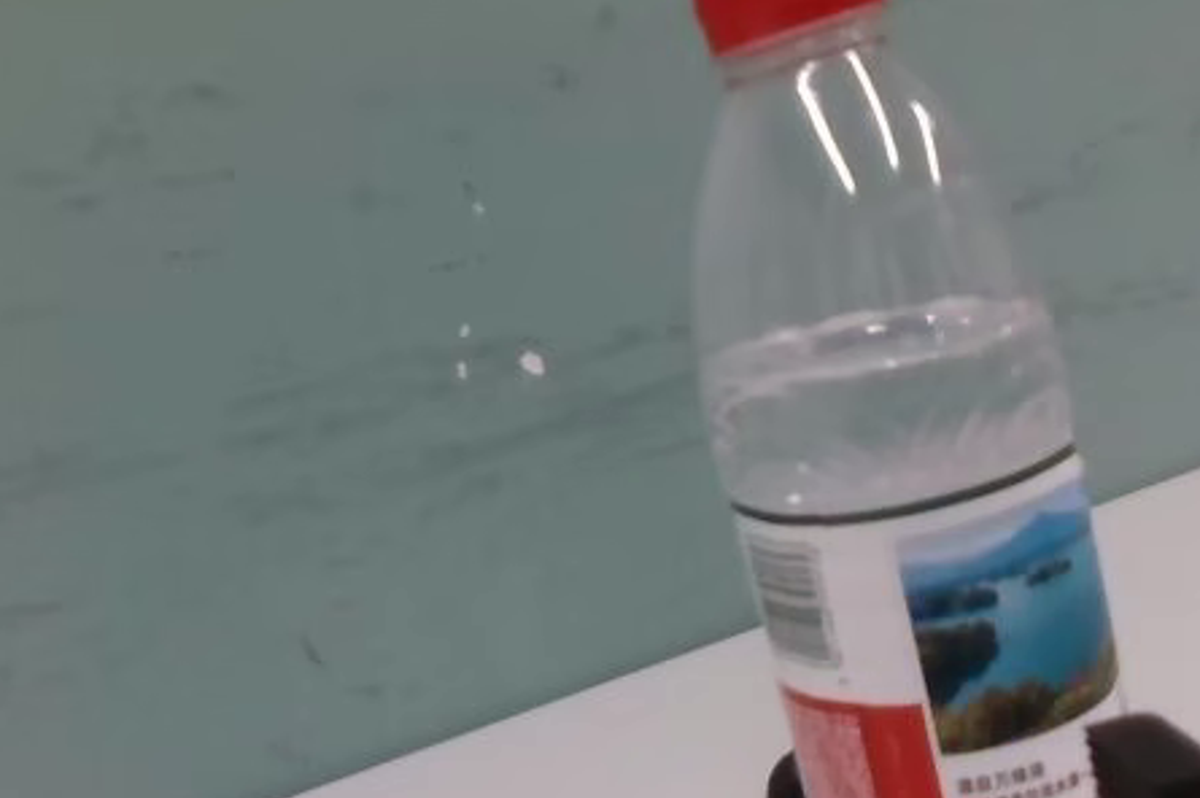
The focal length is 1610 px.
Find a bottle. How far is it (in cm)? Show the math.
Position in the image: (883, 376)
Endpoints: (727, 482), (1068, 414)
Size in the image = √((1068 − 727)² + (482 − 414)²) = 348 px
Physical size ≈ 6.0 cm
Depth = focal length × physical size ÷ size in the image = 1610 × 6.0 ÷ 348 = 27.8 cm
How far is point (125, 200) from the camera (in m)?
0.53
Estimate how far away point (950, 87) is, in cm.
61.1
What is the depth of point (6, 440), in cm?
52.9
